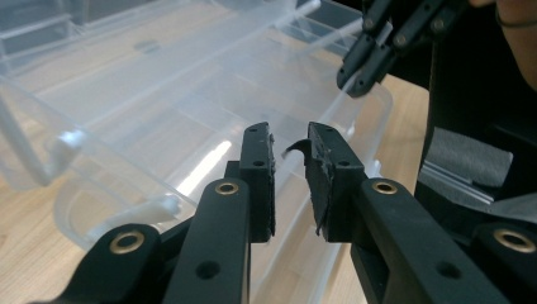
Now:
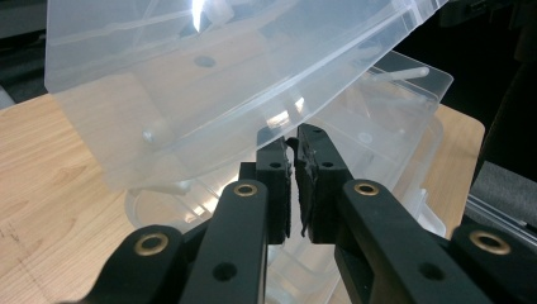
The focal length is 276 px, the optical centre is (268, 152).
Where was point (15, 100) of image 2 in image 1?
out of view
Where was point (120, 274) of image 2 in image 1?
on the gripper
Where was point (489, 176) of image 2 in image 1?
[440, 141]
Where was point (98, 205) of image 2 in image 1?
[34, 216]
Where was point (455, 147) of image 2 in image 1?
[406, 118]
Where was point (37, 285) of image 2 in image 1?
out of view
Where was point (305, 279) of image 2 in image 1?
[268, 264]
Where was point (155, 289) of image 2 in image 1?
on the gripper
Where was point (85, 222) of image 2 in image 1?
[19, 237]
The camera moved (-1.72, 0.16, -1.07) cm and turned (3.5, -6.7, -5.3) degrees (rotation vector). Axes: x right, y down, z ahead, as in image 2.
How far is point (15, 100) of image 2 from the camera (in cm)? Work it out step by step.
In image 1: out of view, so can't triangulate
Depth: about 132.7 cm
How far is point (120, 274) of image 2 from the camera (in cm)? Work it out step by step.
In image 1: it moves with the camera, so can't triangulate
Depth: about 5.2 cm
